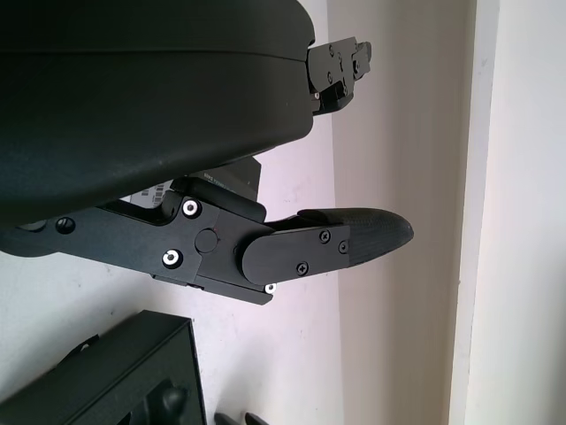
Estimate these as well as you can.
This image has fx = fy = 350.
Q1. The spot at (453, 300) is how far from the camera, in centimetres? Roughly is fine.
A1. Approximately 45 cm

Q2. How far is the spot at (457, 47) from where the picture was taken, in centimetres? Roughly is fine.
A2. Approximately 38 cm

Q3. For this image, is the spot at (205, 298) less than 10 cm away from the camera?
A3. Nope

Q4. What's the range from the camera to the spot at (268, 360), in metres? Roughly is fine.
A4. Approximately 0.33 m

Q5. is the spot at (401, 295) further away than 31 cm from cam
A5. Yep

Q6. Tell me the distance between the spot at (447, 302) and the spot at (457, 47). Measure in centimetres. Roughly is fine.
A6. Approximately 31 cm

